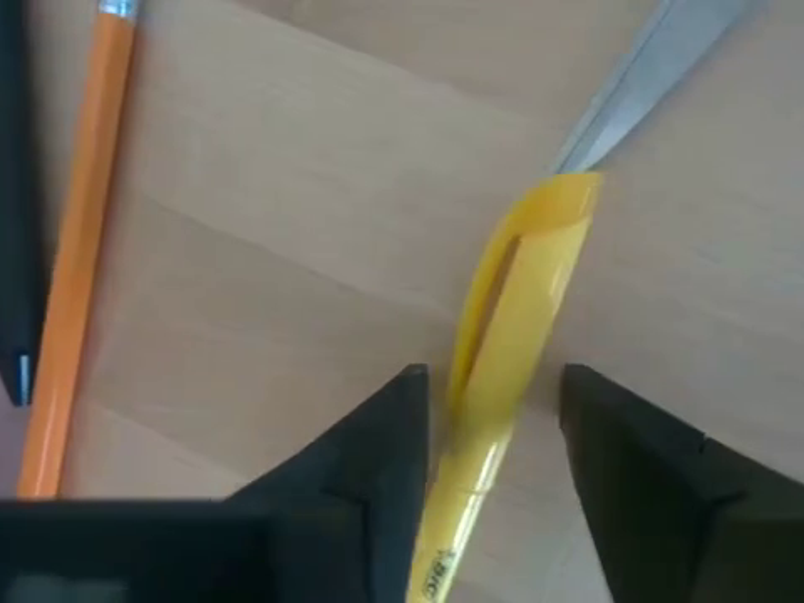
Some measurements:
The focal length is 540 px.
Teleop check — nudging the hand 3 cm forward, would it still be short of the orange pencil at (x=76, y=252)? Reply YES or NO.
NO
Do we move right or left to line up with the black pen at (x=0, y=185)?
left
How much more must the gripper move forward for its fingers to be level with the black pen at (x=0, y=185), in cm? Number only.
1.9
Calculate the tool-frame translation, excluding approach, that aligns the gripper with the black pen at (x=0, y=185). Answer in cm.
10.7 to the left, 3.8 up
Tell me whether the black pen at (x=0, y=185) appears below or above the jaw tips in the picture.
above
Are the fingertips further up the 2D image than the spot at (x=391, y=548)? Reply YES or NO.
YES
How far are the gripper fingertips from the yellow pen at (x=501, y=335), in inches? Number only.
0.6
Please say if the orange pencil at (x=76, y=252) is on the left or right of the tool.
left
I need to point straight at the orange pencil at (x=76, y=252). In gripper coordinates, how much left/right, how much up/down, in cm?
9.0 to the left, 2.5 up
